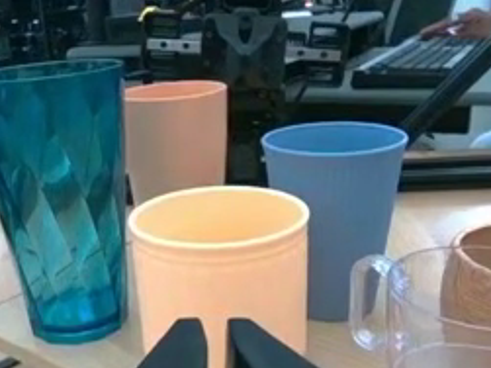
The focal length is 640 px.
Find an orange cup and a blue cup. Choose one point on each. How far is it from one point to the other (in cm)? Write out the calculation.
Orange cup: pixel (227, 280), depth ≈ 27.0 cm
Blue cup: pixel (333, 159), depth ≈ 32.7 cm
Difference across the image ≈ 8.5 cm
Depth difference = 32.7 − 27.0 = 5.7 cm
Total distance = √(difference across the image² + depth difference²) = √(8.5² + 5.7²) = 10.2 cm
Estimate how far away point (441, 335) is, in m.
0.26
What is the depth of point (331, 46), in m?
0.58
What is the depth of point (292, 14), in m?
0.60
